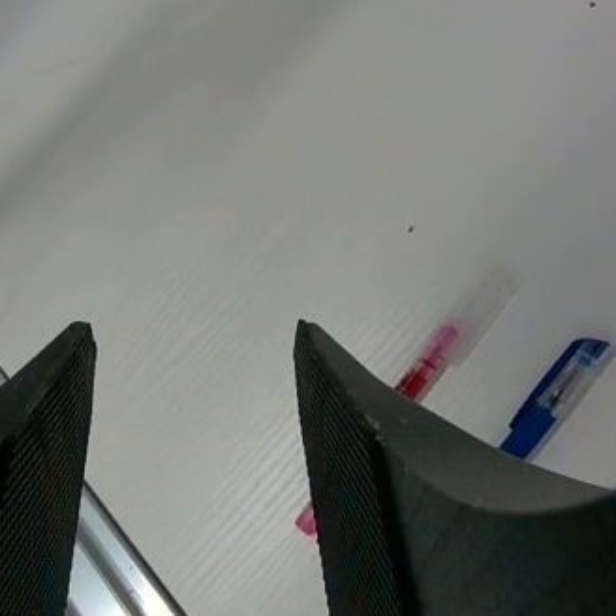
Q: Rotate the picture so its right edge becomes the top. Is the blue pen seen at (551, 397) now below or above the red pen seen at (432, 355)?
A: Above.
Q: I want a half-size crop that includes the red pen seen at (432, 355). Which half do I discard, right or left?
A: Left.
